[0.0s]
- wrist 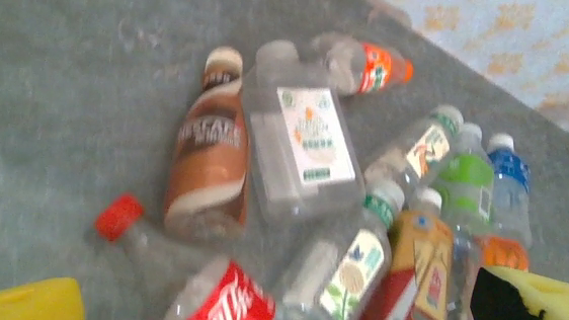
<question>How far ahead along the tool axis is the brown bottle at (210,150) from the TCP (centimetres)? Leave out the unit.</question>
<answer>18.1</answer>
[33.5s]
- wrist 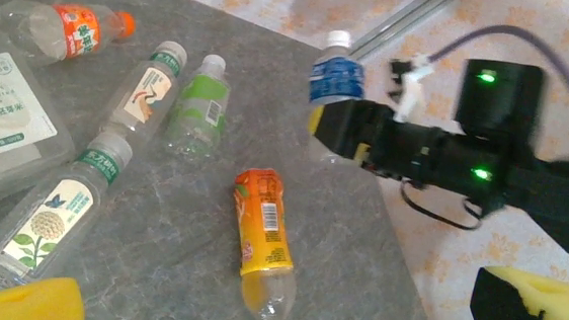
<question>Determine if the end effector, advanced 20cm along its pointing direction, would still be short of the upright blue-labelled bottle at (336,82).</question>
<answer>yes</answer>
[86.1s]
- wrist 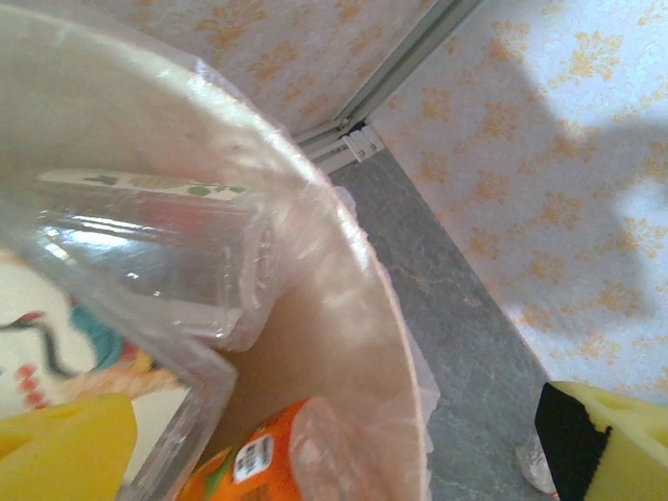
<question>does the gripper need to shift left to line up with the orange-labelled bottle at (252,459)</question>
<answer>yes</answer>
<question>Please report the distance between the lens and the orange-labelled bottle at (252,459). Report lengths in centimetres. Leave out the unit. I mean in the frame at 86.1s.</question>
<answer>13.2</answer>
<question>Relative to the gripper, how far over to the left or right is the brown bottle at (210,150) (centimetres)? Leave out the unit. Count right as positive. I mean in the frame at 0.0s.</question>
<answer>-4.7</answer>
